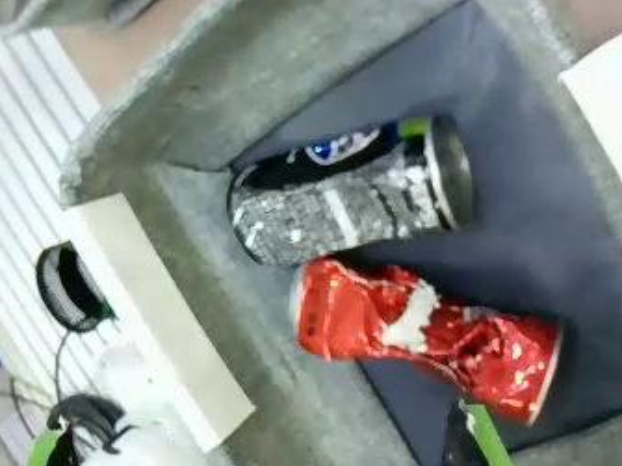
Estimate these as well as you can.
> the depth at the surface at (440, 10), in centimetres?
The surface at (440, 10) sits about 25.8 centimetres away.
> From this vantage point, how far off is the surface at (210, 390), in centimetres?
Depth: 26.8 centimetres.
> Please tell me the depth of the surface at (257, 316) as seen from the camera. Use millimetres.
About 309 millimetres from the camera.
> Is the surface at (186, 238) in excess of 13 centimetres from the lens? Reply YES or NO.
YES
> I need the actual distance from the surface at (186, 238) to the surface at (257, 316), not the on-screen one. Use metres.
Roughly 0.048 metres in a straight line.
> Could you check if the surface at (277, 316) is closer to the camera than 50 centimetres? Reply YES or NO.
YES
